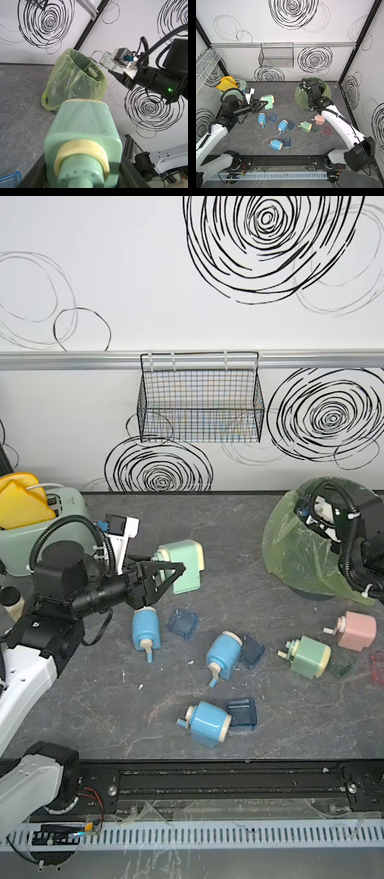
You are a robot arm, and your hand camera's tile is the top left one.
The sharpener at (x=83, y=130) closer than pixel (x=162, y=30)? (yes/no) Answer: Yes
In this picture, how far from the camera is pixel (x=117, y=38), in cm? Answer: 73.5 centimeters
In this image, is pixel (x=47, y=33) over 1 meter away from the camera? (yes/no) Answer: No
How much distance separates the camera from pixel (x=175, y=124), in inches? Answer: 27.6 inches
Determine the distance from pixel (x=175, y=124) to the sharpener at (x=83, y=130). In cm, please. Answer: 81.5 centimeters
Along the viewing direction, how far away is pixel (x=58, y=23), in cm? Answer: 57.8 centimeters
